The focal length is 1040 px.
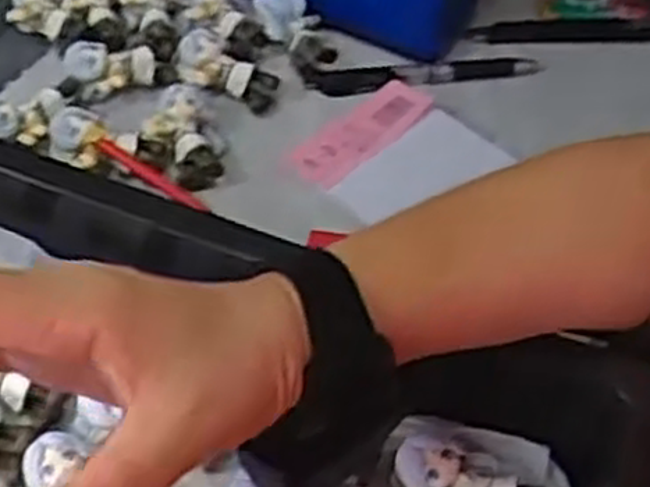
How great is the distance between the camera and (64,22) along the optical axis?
0.593 metres

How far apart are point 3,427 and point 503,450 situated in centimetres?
20.7

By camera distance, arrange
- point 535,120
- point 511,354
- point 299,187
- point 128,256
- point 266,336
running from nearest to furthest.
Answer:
point 266,336
point 511,354
point 128,256
point 299,187
point 535,120

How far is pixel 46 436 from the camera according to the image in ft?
1.359

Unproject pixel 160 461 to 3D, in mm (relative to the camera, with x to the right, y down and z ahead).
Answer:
(-44, 58, 274)

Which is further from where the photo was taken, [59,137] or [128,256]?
[59,137]

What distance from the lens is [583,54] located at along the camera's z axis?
0.592 m

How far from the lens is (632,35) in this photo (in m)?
0.593

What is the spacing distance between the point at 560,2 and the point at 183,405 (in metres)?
0.403

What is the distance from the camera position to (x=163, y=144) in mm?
551

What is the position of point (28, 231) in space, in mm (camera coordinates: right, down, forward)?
(-135, -5, 474)

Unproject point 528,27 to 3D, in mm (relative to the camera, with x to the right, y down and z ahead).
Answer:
(114, -122, 592)

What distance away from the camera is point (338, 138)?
555 millimetres

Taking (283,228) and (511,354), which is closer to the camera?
(511,354)

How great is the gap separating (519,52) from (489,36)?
20mm

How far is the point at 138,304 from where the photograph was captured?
0.291 metres

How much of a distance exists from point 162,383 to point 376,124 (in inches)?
12.07

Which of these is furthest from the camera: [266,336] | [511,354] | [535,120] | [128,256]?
[535,120]

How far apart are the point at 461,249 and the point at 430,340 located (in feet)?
0.109

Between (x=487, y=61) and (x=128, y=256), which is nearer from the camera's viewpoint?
(x=128, y=256)

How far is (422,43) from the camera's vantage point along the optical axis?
58.8 cm

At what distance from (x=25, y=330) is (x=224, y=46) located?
1.075 ft

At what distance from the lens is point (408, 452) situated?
0.409 metres
